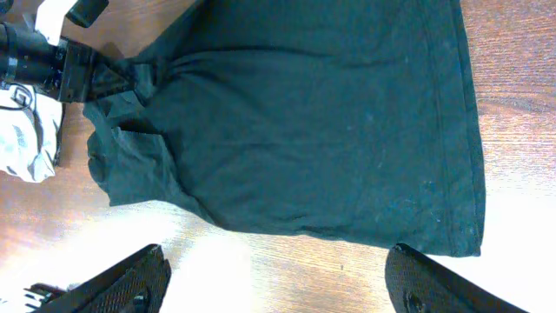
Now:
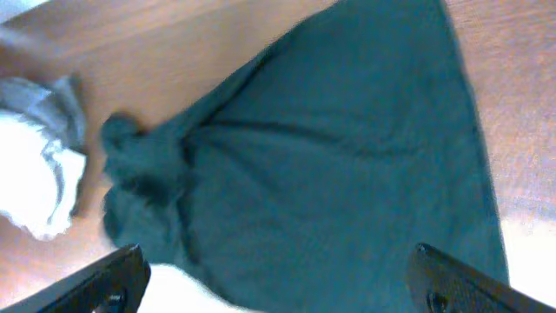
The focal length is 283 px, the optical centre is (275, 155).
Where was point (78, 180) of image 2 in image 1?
[57, 128]
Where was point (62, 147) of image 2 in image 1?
[36, 91]
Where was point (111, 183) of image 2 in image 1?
[93, 126]
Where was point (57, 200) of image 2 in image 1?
[38, 147]
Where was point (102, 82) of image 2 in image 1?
hidden
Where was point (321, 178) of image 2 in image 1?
[309, 96]
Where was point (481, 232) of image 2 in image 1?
[461, 131]
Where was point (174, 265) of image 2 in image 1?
[166, 201]
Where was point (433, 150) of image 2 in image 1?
[417, 57]
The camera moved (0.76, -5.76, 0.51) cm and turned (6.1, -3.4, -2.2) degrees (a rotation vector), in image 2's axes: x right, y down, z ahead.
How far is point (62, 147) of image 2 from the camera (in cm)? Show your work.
Match in image 1: (36, 91)
Lens distortion: small
With the camera's turn undone = (36, 91) rotated by (-6.1, 3.4, 2.2) degrees = (69, 116)
Shift in y = 116 − 147 = -31 px
Pixels from centre = 116 − 155 = -39 px
Depth = (focal length × move down − pixels from centre × move ahead) ÷ shift = (283 × (-5.76) − (-39) × 0.51) ÷ (-31) = (-1630.08 − (-19.89)) ÷ (-31) = -1610.19 ÷ (-31) = 51.9 cm
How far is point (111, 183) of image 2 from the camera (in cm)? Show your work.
Match in image 1: (93, 126)
Lens distortion: small
With the camera's turn undone = (93, 126) rotated by (-6.1, 3.4, 2.2) degrees = (118, 150)
Shift in y = 150 − 183 = -33 px
Pixels from centre = 150 − 155 = -5 px
Depth = (focal length × move down − pixels from centre × move ahead) ÷ shift = (283 × (-5.76) − (-5) × 0.51) ÷ (-33) = (-1630.08 − (-2.55)) ÷ (-33) = -1627.53 ÷ (-33) = 49.3 cm
